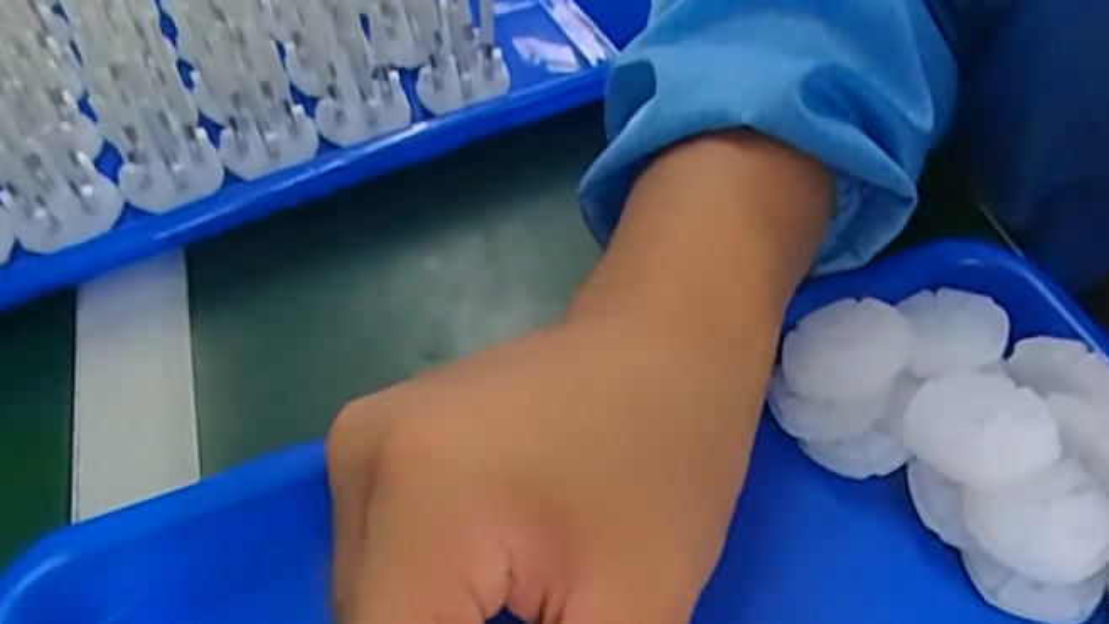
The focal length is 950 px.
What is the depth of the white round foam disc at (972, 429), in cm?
26.5
